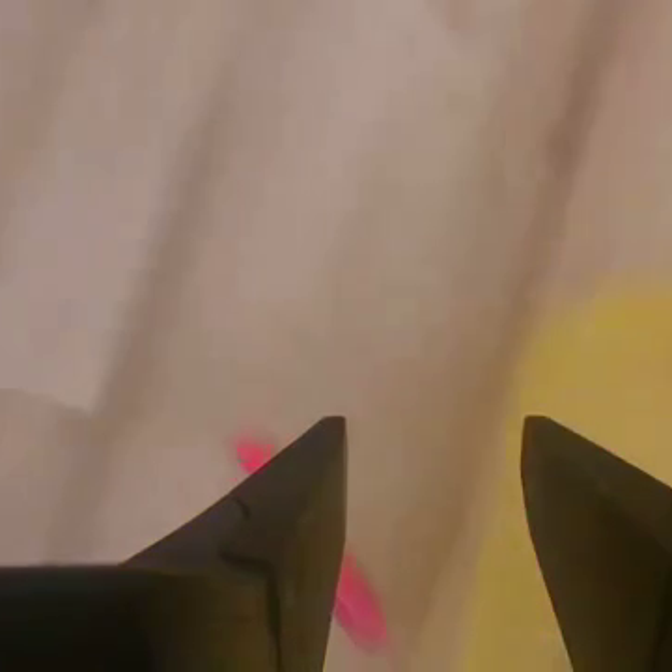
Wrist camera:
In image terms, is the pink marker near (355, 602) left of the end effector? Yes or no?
Yes
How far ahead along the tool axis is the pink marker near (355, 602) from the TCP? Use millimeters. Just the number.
78
